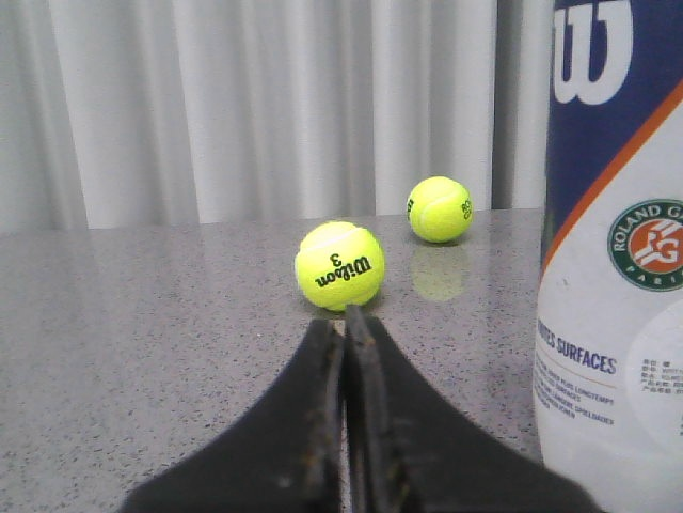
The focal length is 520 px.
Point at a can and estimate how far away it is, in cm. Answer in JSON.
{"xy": [615, 268], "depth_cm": 17.5}
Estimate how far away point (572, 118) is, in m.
0.177
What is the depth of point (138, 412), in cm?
29.0
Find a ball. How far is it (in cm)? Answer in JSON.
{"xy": [338, 266], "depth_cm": 36.7}
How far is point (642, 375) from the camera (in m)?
0.178
